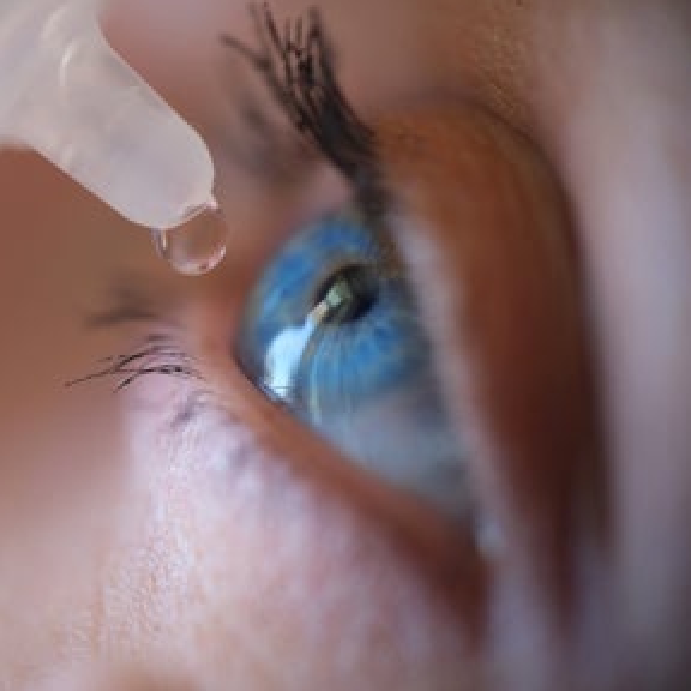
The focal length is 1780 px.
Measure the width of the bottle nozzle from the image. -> 0.006 m
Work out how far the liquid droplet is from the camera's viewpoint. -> 0.095 m
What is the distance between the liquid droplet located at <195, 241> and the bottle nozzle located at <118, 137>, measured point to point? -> 0.008 m
